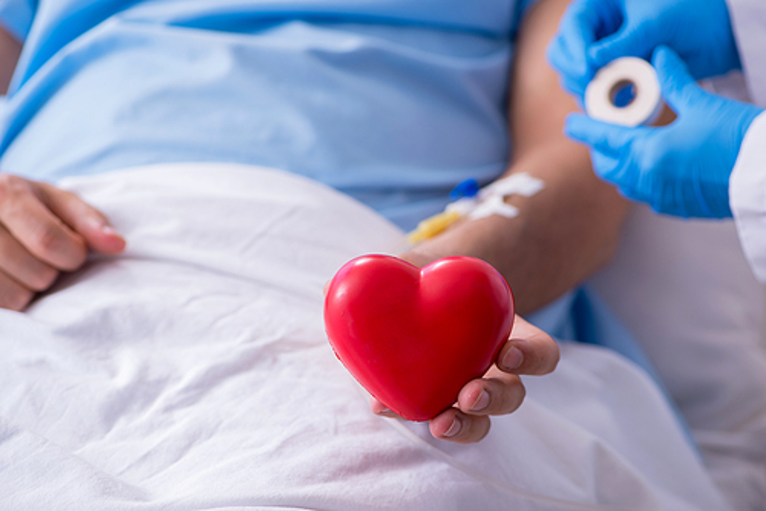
<question>Is it the white medical tape roll or the red heart model that's farther from the camera?</question>
<answer>Depth comparison of the white medical tape roll and the red heart model: the farther is the white medical tape roll.</answer>
<question>is the spot at [601, 2] closer than 100 cm to the camera</question>
<answer>yep</answer>
<question>If I'm looking through this camera, how far away is the spot at [62, 113]?</question>
<answer>From where the picture was taken, the spot at [62, 113] is about 64.6 cm away.</answer>
<question>The spot at [319, 415] vs the spot at [235, 69]: is the first one nearer the camera?</question>
<answer>yep</answer>
